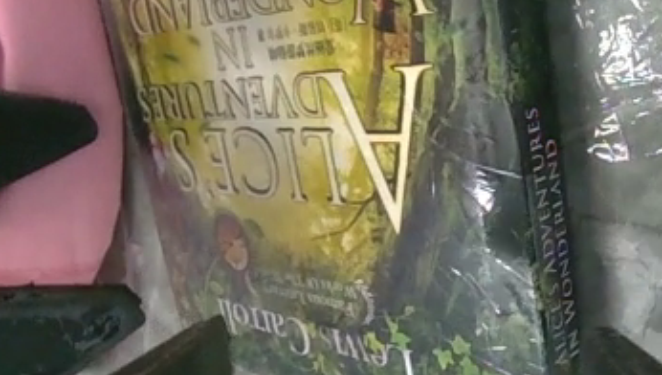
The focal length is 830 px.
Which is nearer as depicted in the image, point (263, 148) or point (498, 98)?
point (498, 98)

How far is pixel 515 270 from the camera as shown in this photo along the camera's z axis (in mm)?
155

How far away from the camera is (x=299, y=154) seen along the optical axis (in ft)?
0.65

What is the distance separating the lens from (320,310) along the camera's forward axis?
0.21 meters

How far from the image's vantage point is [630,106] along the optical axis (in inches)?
5.61

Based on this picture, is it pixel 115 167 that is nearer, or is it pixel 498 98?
pixel 498 98

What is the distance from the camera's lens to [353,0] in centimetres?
17.0

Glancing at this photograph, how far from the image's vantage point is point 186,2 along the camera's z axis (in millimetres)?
218

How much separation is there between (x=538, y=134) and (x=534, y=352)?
0.04m

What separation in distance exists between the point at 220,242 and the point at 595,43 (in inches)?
5.03

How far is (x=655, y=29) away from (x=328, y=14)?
0.07 meters

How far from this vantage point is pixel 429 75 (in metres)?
0.16

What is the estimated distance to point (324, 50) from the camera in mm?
180

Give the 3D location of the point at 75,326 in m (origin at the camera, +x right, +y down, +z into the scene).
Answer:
(-0.061, 0.034, 0.207)

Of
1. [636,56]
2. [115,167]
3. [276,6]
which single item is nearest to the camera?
[636,56]

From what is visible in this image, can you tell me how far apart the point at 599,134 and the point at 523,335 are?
4.1cm

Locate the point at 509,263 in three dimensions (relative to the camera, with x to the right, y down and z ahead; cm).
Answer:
(3.4, 1.4, 15.5)

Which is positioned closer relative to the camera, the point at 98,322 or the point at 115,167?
the point at 98,322

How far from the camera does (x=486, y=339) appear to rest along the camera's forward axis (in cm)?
16.5

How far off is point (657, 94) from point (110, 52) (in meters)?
0.20

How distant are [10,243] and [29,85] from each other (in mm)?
57

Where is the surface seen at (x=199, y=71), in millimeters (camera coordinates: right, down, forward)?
(-33, -29, 221)

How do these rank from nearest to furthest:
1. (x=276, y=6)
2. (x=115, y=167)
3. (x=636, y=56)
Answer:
(x=636, y=56) → (x=276, y=6) → (x=115, y=167)
